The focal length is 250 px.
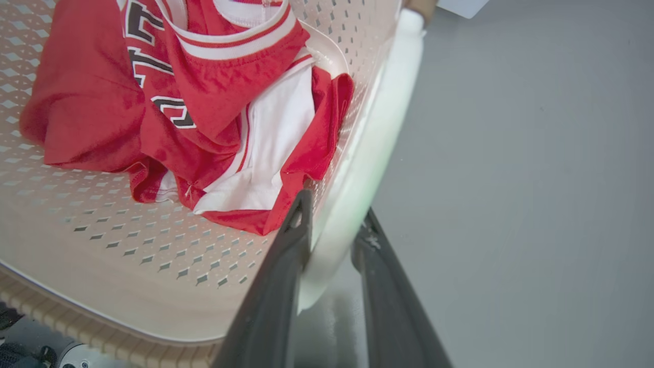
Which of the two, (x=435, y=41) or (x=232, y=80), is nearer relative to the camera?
(x=232, y=80)

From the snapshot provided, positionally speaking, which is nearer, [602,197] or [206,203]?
[206,203]

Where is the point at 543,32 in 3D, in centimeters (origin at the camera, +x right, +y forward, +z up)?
(35.6, 39.1, 24.0)

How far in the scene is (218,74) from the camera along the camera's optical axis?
7.55 inches

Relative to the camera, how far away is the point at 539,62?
393 mm

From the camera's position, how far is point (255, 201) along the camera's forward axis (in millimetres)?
216

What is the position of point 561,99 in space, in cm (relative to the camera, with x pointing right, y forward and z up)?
(38.5, 39.4, 13.2)

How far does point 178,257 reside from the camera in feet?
0.61

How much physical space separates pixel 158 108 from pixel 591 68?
61.4cm

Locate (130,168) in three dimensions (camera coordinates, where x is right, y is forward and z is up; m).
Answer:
(-0.174, 0.223, 0.011)

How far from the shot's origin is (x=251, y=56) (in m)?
0.19

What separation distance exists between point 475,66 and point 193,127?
41.5 centimetres

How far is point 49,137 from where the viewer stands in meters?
0.20

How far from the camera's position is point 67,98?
0.654 ft

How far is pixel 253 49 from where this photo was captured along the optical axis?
0.626ft

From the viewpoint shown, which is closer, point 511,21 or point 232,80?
point 232,80

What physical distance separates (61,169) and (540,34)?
25.43 inches

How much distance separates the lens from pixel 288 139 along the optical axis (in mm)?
217

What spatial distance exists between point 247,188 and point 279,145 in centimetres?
4.6

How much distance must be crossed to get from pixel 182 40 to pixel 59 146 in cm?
13.5

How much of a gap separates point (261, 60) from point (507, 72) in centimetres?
40.4
